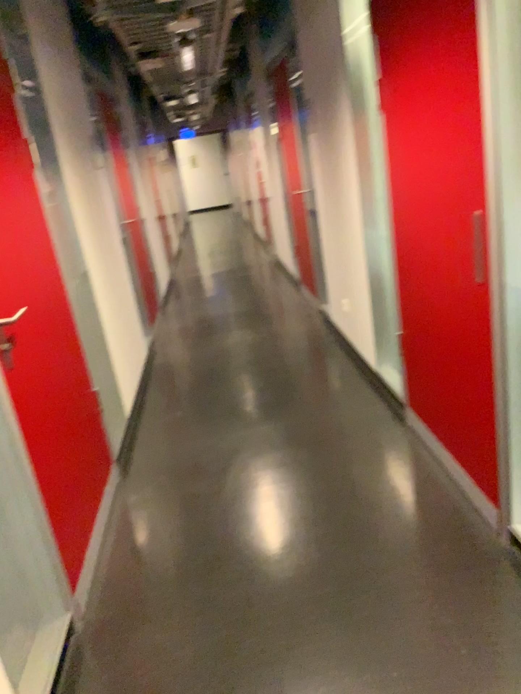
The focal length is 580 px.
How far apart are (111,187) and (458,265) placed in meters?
3.57

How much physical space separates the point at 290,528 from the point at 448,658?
798 millimetres

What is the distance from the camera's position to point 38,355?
2.18 m

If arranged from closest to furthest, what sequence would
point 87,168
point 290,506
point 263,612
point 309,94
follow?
point 263,612
point 290,506
point 309,94
point 87,168

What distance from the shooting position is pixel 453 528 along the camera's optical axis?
214 cm

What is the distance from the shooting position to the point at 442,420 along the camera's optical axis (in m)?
2.34

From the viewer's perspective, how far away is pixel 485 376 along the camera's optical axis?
1.86m

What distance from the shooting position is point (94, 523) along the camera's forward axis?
253 cm

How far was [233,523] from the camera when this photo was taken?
2395 millimetres

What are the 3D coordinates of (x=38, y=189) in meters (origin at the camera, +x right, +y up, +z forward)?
(-1.06, 0.72, 2.79)

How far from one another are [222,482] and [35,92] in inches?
84.2

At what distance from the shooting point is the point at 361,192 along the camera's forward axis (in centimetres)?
310

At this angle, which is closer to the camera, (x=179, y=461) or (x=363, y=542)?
(x=363, y=542)

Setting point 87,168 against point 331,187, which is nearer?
point 331,187

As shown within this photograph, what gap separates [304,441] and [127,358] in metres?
1.71

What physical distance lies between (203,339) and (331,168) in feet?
6.58

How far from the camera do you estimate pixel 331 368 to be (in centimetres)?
386

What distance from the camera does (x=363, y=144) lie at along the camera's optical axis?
9.41ft

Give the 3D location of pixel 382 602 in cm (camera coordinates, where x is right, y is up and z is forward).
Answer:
(39, -84, 185)

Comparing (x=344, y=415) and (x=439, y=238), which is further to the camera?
(x=344, y=415)

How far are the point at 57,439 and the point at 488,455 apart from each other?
1554mm

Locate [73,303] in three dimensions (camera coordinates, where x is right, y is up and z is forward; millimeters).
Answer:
(-982, 189, 3070)

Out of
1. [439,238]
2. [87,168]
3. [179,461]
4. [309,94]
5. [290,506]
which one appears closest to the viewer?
[439,238]
